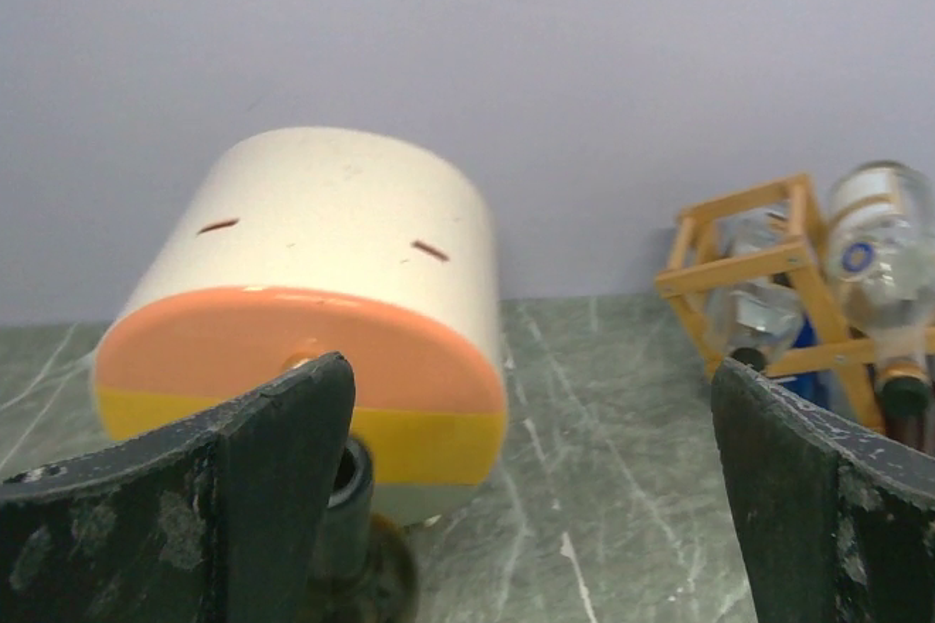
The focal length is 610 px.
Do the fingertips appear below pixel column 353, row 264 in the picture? Yes.
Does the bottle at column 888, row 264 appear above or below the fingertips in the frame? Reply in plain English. The bottle at column 888, row 264 appears above the fingertips in the frame.
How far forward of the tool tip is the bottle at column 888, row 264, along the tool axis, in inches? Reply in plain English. Along the tool axis, the bottle at column 888, row 264 sits beyond the tool tip by 8.6 in.
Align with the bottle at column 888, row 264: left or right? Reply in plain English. To bring the tool in line with the bottle at column 888, row 264, nudge it right.
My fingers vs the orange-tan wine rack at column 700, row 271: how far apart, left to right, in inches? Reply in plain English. The side-to-side move that centers the gripper on the orange-tan wine rack at column 700, row 271 is 4.8 in to the right.
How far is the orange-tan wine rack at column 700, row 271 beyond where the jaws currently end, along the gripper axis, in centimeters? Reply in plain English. The gripper's remaining advance to be level with the orange-tan wine rack at column 700, row 271 is 25.4 cm.
